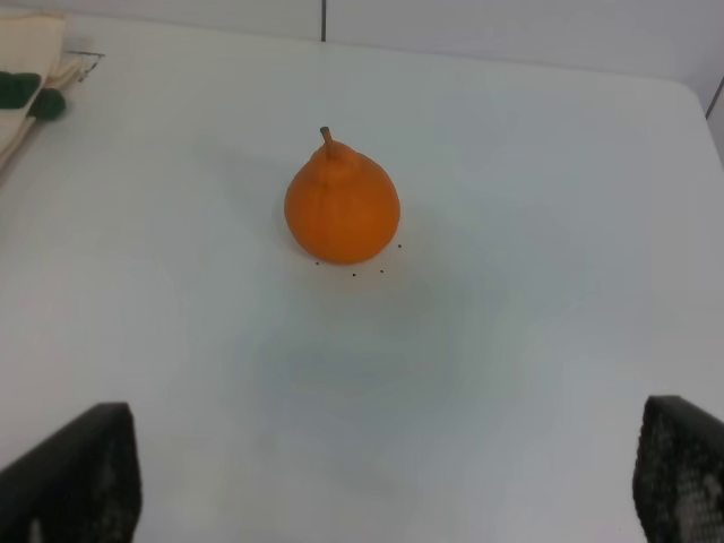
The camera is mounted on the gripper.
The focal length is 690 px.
[INFO] the orange measured width: 80 mm
[INFO] viewer distance to the orange: 456 mm
[INFO] the bag depth from viewpoint: 618 mm
